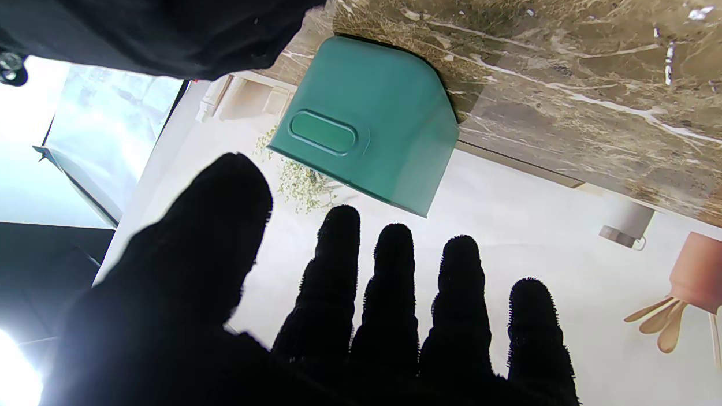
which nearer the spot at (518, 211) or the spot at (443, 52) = The spot at (443, 52).
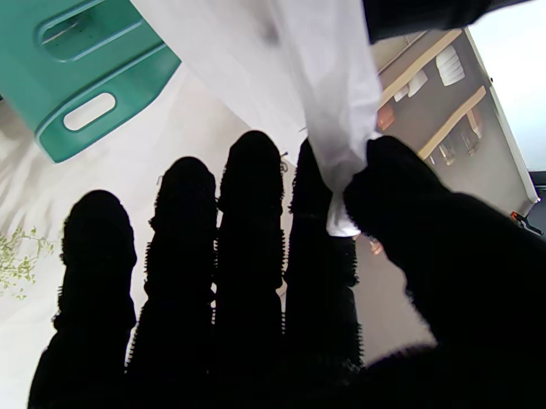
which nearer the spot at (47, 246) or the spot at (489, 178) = The spot at (47, 246).
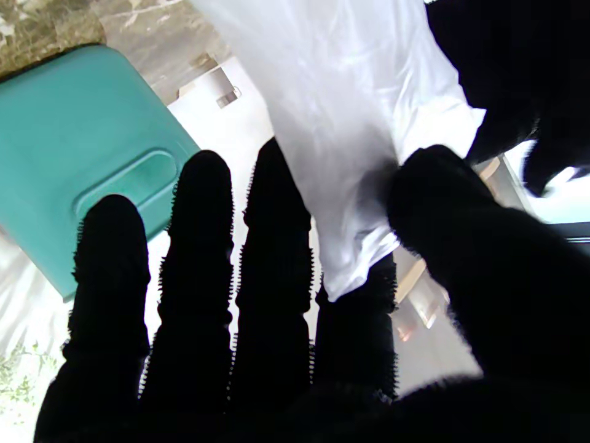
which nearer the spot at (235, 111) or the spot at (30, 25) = The spot at (30, 25).
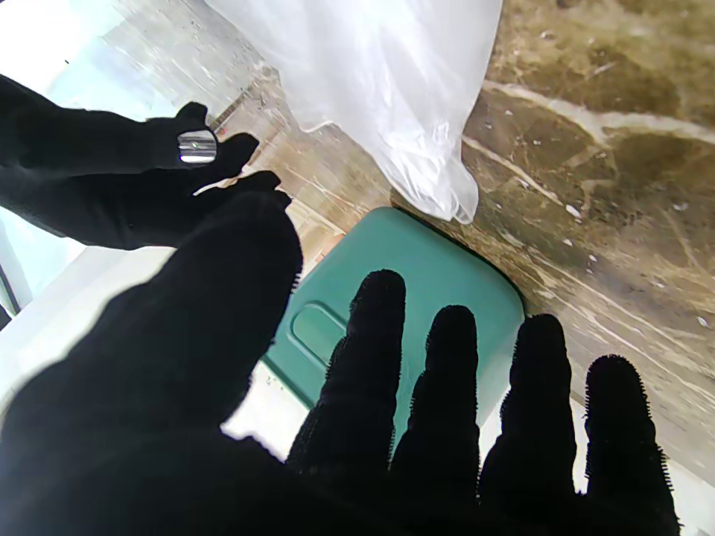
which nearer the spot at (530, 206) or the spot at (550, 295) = The spot at (530, 206).
